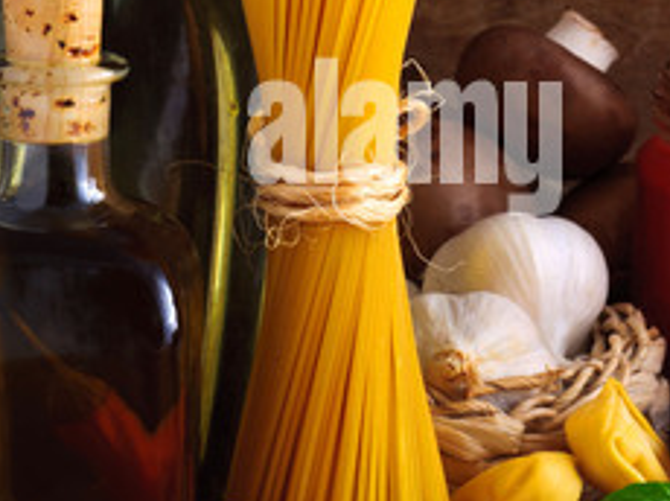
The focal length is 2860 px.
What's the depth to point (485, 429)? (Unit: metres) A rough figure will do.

about 0.77m

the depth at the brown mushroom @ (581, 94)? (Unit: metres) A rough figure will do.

about 0.89m

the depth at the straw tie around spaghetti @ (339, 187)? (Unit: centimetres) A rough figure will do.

about 71cm

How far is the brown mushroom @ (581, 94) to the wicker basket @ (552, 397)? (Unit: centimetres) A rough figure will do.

about 14cm

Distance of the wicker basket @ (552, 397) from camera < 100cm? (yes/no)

yes

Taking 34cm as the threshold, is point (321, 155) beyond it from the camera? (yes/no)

yes

